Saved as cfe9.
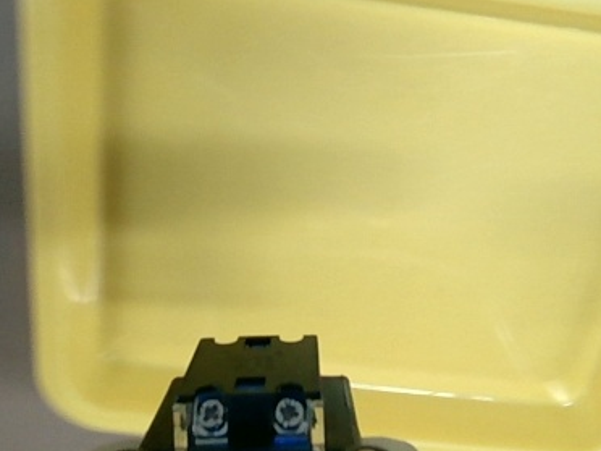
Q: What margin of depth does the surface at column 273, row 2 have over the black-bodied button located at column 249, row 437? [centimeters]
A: 14.3 cm
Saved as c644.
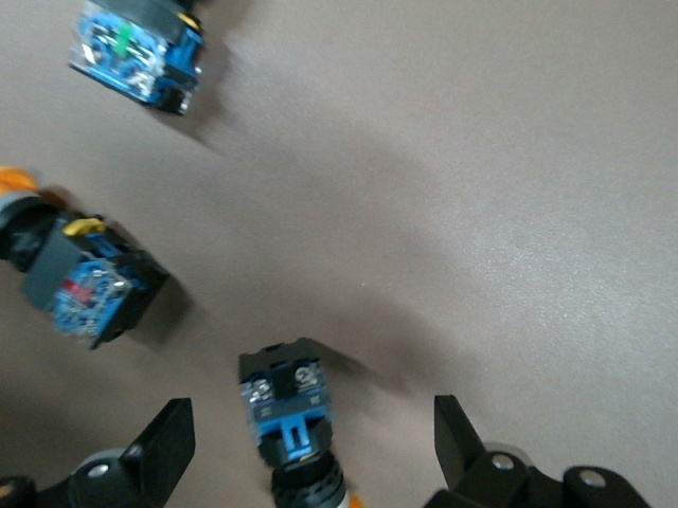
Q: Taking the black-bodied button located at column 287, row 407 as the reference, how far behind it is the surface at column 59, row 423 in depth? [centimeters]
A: 5.4 cm
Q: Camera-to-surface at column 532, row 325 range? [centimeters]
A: 16.4 cm
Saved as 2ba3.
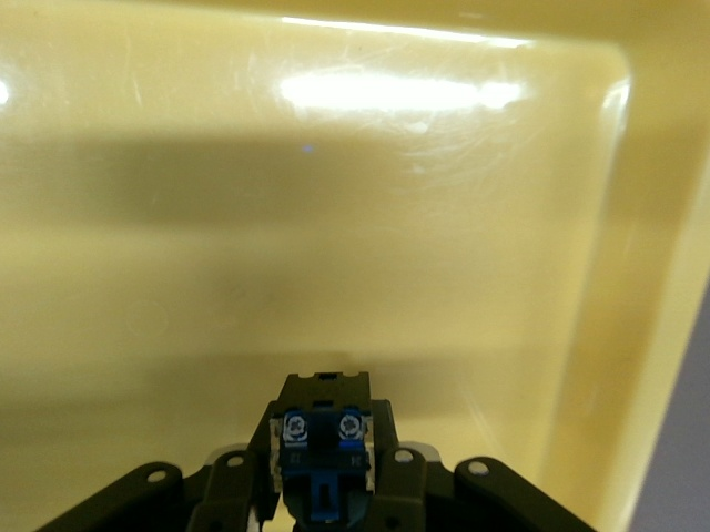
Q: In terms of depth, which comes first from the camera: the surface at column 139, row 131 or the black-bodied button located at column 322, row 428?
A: the black-bodied button located at column 322, row 428
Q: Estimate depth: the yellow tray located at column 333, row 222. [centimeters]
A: 15.6 cm
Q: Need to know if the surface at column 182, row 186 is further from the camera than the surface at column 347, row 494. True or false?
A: true
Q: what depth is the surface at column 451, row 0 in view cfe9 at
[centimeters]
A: 26.3 cm
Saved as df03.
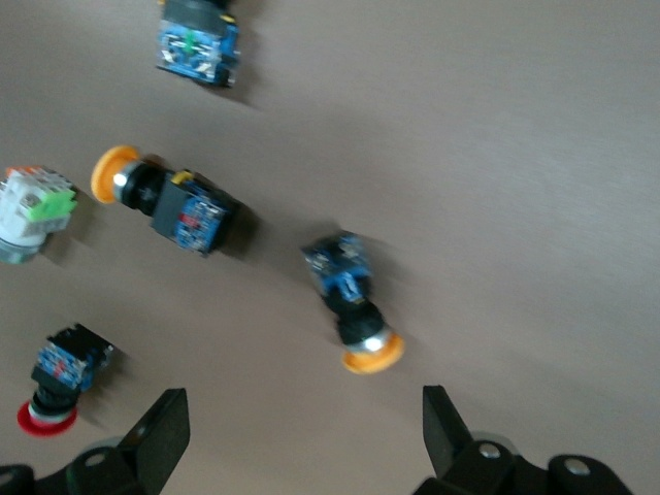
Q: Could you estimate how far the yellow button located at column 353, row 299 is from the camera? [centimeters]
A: 21.8 cm
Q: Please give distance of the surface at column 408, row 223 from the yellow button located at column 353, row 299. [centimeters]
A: 5.9 cm
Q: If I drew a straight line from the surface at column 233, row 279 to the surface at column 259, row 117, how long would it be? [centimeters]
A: 10.7 cm
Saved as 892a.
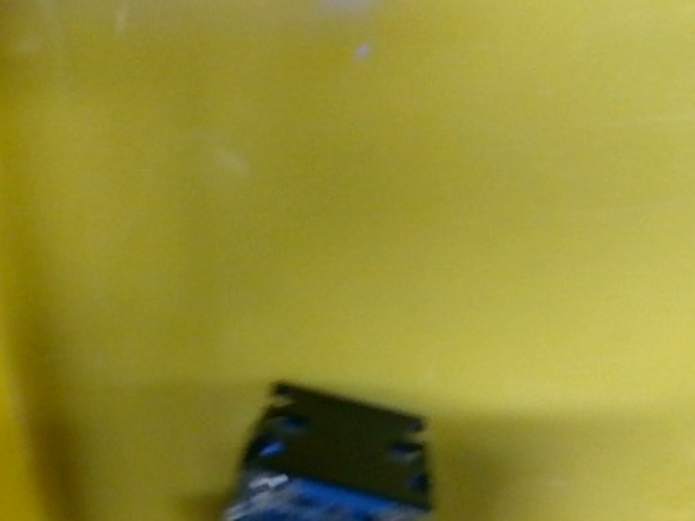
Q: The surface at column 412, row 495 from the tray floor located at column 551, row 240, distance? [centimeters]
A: 5.2 cm
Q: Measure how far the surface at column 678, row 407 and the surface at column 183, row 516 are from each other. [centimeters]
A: 11.0 cm
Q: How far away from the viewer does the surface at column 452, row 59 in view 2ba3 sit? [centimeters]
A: 14.2 cm
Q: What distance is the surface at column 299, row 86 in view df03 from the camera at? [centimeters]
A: 23.1 cm
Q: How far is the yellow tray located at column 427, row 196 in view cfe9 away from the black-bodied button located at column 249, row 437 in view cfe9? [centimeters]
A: 20.8 cm
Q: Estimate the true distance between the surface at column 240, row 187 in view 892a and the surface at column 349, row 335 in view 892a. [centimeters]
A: 3.6 cm
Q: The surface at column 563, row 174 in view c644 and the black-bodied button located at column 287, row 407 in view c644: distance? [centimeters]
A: 13.6 cm
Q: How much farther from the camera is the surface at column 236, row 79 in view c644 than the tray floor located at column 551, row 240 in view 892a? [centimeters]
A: 3.6 cm
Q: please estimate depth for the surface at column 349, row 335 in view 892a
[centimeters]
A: 14.5 cm
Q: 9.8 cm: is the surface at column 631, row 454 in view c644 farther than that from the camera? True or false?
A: true
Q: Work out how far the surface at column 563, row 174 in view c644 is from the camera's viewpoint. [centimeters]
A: 15.8 cm
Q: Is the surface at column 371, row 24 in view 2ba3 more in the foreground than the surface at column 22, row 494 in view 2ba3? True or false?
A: true
